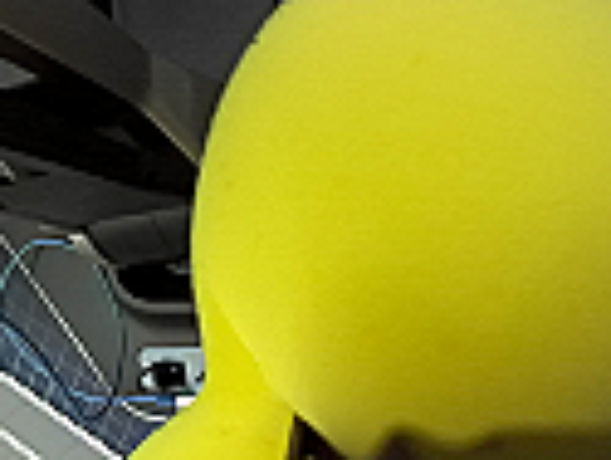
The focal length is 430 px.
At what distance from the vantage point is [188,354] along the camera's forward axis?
16.49 inches

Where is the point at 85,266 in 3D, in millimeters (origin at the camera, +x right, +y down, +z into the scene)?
(-234, 39, 433)

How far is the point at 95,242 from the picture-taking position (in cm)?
32.5

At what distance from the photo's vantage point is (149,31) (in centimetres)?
41.1

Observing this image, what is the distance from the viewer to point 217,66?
1.291ft

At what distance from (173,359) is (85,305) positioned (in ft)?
0.39

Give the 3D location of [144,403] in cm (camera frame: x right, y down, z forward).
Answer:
(-17.0, 18.3, 43.4)

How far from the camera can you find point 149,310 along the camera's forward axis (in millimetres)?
396

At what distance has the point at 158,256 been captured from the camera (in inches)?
12.96

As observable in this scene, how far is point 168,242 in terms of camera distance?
0.32 metres

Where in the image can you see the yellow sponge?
(442, 212)

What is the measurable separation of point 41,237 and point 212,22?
0.29 m

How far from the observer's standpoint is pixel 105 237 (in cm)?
32.2
